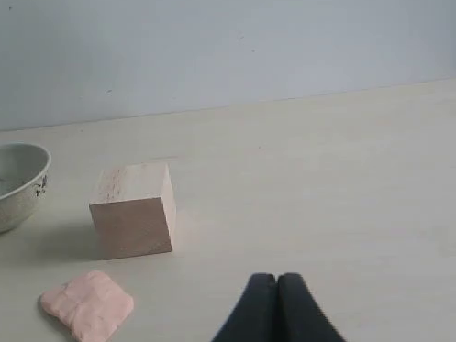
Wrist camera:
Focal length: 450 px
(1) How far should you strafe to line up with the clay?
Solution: left by 141 mm
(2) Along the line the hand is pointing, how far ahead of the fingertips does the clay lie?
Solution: 194 mm
